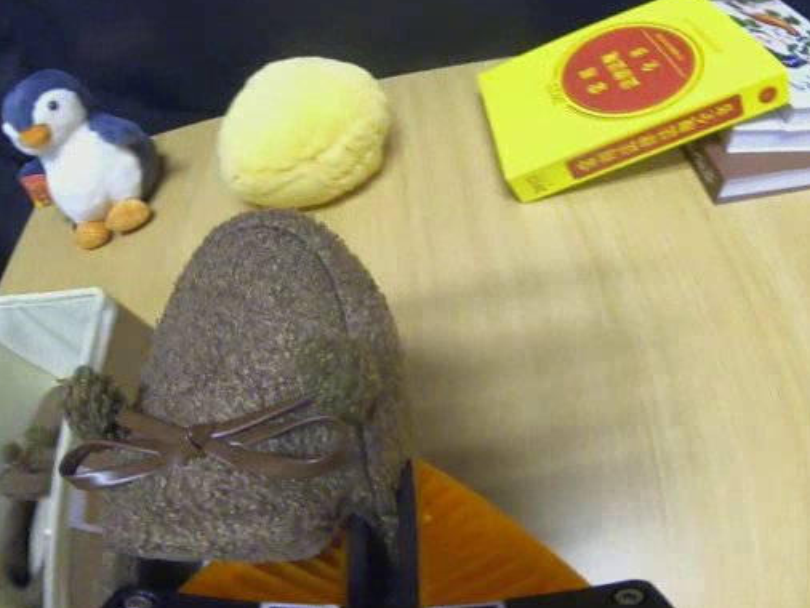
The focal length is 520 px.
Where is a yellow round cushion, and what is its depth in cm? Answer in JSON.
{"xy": [303, 132], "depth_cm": 43.0}
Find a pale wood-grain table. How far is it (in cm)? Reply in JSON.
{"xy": [708, 346], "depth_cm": 32.5}
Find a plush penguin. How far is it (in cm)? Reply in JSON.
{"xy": [80, 157], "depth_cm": 48.9}
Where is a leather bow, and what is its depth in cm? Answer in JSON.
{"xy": [197, 442], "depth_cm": 11.4}
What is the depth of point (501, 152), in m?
0.448
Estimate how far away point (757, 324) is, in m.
0.322
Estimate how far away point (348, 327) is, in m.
0.146
